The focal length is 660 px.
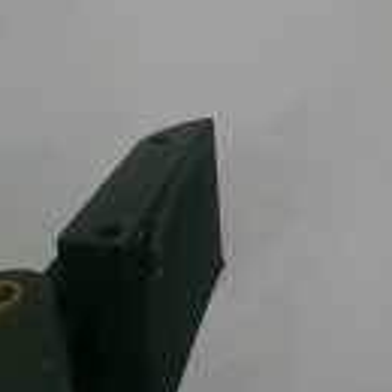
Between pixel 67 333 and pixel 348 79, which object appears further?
pixel 348 79

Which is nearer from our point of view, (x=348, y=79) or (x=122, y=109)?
(x=122, y=109)

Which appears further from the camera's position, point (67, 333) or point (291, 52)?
point (291, 52)

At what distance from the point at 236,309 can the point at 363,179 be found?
0.058 metres

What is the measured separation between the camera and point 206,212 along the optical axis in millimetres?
104

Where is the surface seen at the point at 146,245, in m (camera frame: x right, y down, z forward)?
(-0.005, 0.006, 0.078)

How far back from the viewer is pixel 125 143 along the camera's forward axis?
0.605 feet

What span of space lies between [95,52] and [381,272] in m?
0.103

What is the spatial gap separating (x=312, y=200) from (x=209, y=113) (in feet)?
0.129

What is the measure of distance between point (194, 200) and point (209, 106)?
0.336 ft

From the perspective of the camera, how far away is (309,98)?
0.670 ft

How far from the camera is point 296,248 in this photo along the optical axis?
17.9 centimetres

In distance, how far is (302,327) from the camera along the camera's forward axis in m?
0.170

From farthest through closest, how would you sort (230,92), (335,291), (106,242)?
(230,92), (335,291), (106,242)

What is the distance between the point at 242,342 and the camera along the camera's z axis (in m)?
0.165

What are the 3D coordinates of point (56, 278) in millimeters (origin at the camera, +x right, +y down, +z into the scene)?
(-16, 9, 82)

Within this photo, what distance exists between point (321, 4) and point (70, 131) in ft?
0.326

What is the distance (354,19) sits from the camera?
225 millimetres

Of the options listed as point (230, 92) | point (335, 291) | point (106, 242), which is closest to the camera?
point (106, 242)

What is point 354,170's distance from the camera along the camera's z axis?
19.5 centimetres

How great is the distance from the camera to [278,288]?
0.568 ft

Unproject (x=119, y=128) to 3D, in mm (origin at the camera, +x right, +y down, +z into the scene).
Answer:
(-20, -19, 186)
